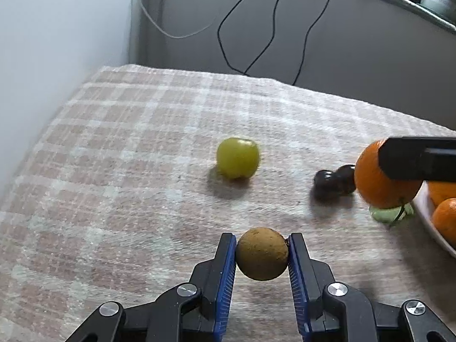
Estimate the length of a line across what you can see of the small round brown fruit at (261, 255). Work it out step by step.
Physical span: about 2.4 cm
Endpoints: (261, 227), (261, 281)
Apparent span = 281 - 227 = 54 px
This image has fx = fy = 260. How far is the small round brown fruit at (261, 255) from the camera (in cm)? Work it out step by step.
Distance = focal length * physical span / apparent span = 260 * 2.4 / 54 = 11.6 cm
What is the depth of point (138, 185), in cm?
17.4
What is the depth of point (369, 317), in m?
0.064
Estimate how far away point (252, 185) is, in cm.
20.0
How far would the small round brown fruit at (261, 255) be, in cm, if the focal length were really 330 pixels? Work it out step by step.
Distance = focal length * physical span / apparent span = 330 * 2.4 / 54 = 14.7 cm
